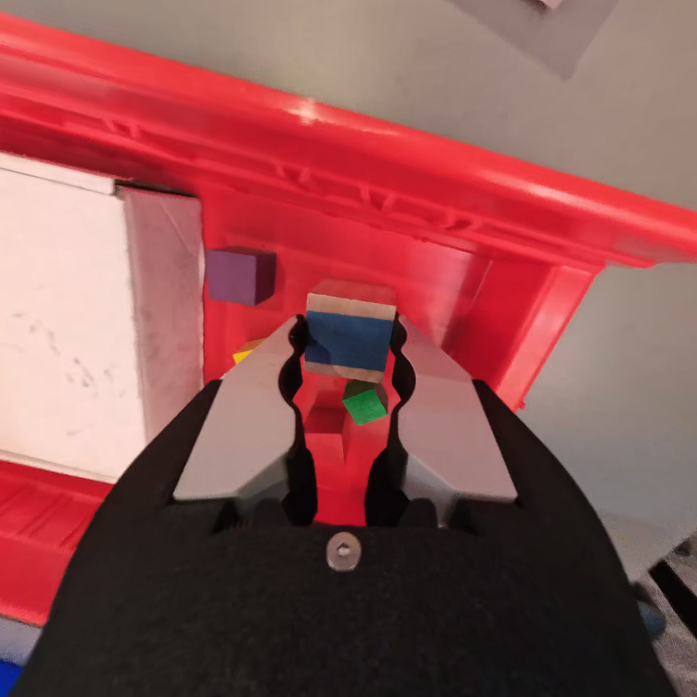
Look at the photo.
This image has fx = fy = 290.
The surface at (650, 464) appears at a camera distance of 7.3 in.
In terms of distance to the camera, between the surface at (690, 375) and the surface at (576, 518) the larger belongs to the surface at (690, 375).
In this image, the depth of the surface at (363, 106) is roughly 5.2 in.
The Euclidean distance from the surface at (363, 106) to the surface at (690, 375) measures 8.8 in.
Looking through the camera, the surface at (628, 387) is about 6.6 in away.
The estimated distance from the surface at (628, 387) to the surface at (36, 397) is 12.5 in.
